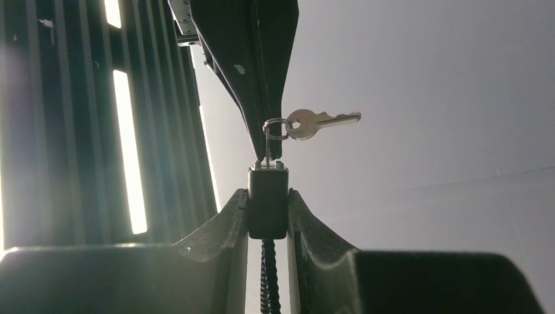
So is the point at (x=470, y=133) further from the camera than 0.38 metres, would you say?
Yes
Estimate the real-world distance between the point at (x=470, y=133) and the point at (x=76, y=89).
Best guess: 2.23 metres.
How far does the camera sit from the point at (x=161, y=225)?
Looks like 2.25 metres.
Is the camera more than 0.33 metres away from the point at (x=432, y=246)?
Yes
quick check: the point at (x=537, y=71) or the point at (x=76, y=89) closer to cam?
The point at (x=537, y=71) is closest.
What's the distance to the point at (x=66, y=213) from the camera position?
The point at (x=66, y=213) sits about 1.65 metres away.
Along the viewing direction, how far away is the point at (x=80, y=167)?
Depth: 1.80 metres.
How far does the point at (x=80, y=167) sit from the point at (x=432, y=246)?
About 1.97 metres apart.
